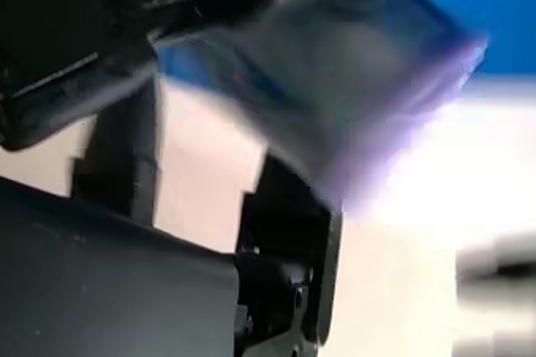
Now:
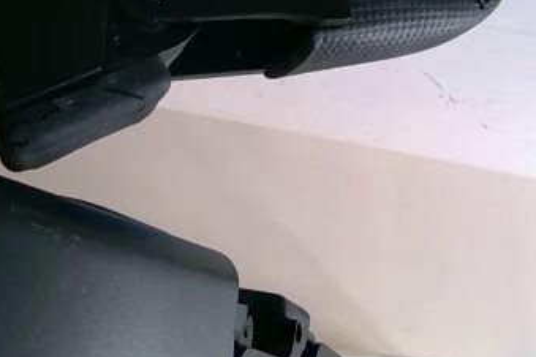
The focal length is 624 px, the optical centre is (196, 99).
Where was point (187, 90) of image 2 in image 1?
hidden
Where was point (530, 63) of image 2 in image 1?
[454, 156]
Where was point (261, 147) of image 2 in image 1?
[185, 166]
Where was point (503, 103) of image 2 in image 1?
[422, 186]
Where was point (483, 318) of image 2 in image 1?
out of view
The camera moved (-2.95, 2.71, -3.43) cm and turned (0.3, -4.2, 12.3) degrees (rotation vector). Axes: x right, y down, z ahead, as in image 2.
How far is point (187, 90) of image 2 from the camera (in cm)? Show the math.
In image 1: hidden, so can't triangulate
Depth ≈ 60.0 cm
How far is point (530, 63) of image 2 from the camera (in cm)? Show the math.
In image 1: (454, 156)
Lens distortion: small
Without the rotation = (454, 156) rotated by (-0.3, 4.2, -12.3) degrees = (516, 98)
Parallax in y = 98 - 63 = 35 px
Pixels from centre = 98 - 99 = -1 px
Depth = (focal length × move down - pixels from centre × move ahead) / parallax = (624 × 2.71 - (-1) × (-3.43)) / 35 = (1691.04 - 3.43) / 35 = 1687.61 / 35 = 48.2 cm
